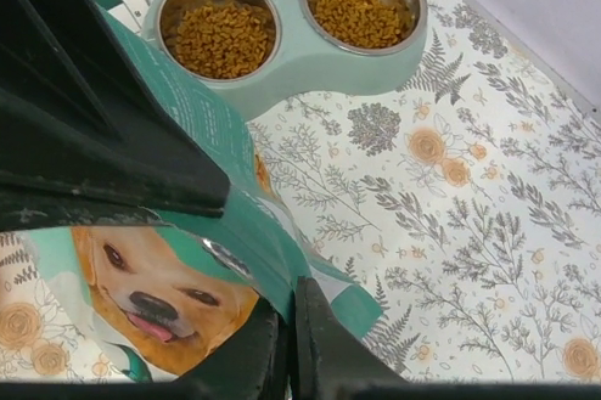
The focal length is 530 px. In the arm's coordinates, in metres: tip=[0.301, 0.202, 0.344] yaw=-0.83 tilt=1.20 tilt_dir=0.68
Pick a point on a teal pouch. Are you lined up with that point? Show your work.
Teal pouch: at (245, 248)
Where the gripper would land, going straight down: (241, 363)
Gap right in the picture ≈ -0.015 m
Gap up in the picture ≈ 0.009 m
Picture right, in the arm's axes = (cos(yaw), sin(yaw)) = (cos(-0.83), sin(-0.83)) = (0.675, -0.738)
Picture up, in the arm's axes = (-sin(yaw), cos(yaw)) = (0.738, 0.675)
Move = gap right × picture right + gap up × picture up = -0.015 × (0.675, -0.738) + 0.009 × (0.738, 0.675) = (-0.003, 0.017) m
New position = tip + move = (0.301, 0.202) + (-0.003, 0.017) = (0.298, 0.219) m
Length of the move = √((-0.003)² + 0.017²) = 0.017 m
Lined up (within 0.02 m)? 0.017 < 0.02, so yes
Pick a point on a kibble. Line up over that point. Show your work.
Kibble: at (219, 41)
Where the gripper would land, going straight down: (241, 363)
Gap right in the picture ≈ -0.034 m
Gap up in the picture ≈ 0.302 m
Picture right, in the arm's axes = (cos(yaw), sin(yaw)) = (cos(-0.83), sin(-0.83)) = (0.675, -0.738)
Picture up, in the arm's axes = (-sin(yaw), cos(yaw)) = (0.738, 0.675)
Move = gap right × picture right + gap up × picture up = -0.034 × (0.675, -0.738) + 0.302 × (0.738, 0.675) = (0.200, 0.229) m
New position = tip + move = (0.301, 0.202) + (0.200, 0.229) = (0.501, 0.431) m
Length of the move = √(0.200² + 0.229²) = 0.304 m
Lined up already (within 0.02 m)? 0.304 ≥ 0.02, so no
